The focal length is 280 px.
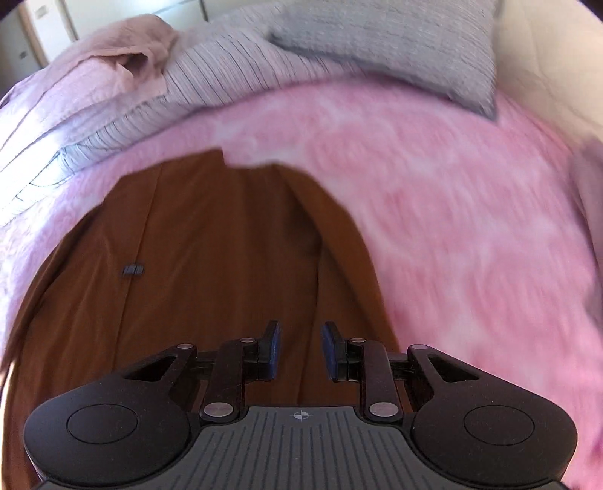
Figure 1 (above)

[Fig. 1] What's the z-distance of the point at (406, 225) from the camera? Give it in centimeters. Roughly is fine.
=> 27 centimeters
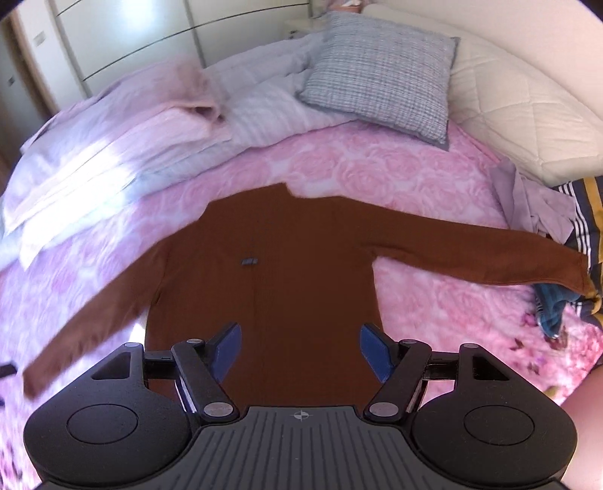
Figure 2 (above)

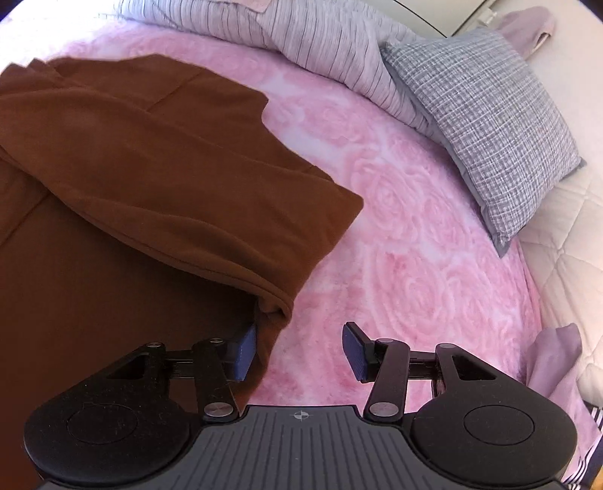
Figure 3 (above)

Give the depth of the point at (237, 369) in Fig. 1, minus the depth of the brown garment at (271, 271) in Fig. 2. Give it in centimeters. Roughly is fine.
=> -41 centimeters
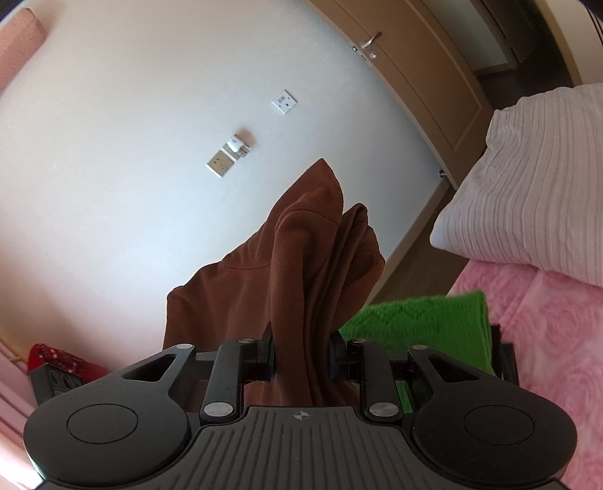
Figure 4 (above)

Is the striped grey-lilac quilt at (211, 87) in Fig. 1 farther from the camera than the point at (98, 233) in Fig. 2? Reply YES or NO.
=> NO
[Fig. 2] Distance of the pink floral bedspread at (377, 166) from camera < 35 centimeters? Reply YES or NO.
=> NO
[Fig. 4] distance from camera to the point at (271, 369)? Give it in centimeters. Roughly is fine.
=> 9 centimeters
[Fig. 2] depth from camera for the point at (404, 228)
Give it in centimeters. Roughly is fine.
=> 49 centimeters
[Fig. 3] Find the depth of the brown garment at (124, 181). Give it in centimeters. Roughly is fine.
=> 18 centimeters
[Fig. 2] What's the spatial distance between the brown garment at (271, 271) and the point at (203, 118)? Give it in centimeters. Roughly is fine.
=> 38 centimeters
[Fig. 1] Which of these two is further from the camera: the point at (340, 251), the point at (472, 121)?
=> the point at (472, 121)
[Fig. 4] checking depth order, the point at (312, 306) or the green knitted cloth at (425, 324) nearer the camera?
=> the point at (312, 306)
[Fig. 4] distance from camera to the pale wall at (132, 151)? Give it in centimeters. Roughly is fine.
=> 86 centimeters
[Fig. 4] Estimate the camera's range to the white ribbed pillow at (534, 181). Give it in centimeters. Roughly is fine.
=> 38 centimeters
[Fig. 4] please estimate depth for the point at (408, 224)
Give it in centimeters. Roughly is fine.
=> 144 centimeters
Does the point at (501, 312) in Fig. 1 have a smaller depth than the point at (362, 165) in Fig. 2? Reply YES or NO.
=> YES
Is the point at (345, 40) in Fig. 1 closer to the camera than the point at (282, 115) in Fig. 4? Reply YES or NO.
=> YES
